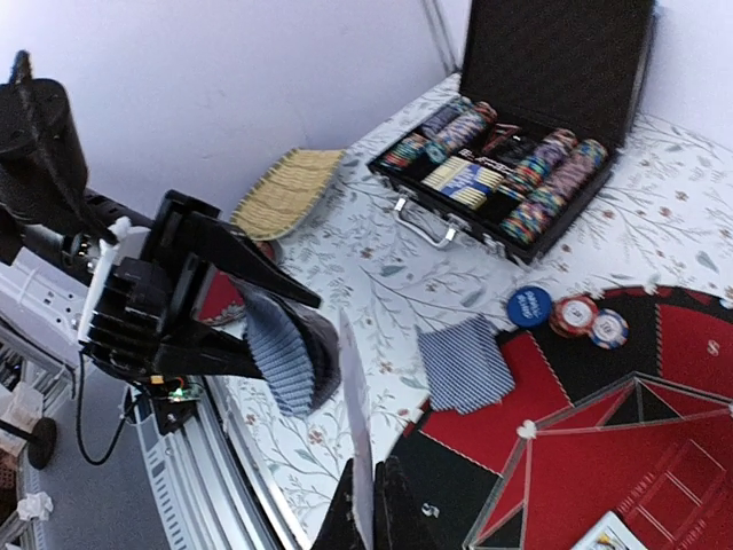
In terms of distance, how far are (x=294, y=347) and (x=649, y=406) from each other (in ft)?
1.005

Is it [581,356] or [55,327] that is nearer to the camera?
[581,356]

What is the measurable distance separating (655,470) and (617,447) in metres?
0.042

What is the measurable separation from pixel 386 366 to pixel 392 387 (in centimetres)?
2.6

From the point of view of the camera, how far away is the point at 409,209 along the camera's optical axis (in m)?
0.524

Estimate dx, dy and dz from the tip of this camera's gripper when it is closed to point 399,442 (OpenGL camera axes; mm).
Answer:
(28, -107, -250)

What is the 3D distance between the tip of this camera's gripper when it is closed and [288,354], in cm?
8.8

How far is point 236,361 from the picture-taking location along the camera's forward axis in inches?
8.14

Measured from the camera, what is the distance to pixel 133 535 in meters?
0.369

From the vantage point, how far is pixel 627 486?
237mm

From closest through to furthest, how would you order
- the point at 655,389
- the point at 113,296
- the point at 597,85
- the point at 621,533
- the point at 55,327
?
the point at 113,296 < the point at 621,533 < the point at 655,389 < the point at 55,327 < the point at 597,85

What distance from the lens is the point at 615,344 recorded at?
1.017 feet

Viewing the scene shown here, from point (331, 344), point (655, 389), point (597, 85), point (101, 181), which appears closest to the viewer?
point (331, 344)

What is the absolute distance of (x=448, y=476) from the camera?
0.307 m

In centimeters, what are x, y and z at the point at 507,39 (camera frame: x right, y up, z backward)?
(20.7, 34.5, -48.3)

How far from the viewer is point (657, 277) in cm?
32.9

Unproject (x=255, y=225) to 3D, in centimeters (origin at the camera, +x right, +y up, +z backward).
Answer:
(-18.2, 7.7, -61.4)

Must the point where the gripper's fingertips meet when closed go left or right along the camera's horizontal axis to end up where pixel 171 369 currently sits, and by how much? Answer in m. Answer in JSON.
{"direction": "left", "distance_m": 0.108}

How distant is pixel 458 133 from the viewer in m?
0.521

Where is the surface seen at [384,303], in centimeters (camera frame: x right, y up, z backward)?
(1.8, -3.5, -44.8)

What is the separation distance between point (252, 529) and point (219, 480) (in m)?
0.076

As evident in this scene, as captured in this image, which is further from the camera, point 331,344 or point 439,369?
point 439,369

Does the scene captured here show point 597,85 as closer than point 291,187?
Yes

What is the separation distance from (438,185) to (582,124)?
214 millimetres

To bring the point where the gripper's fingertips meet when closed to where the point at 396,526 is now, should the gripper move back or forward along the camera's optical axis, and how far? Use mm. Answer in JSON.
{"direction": "back", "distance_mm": 31}

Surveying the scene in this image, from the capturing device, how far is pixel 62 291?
1.202 feet

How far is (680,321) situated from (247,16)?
0.711m
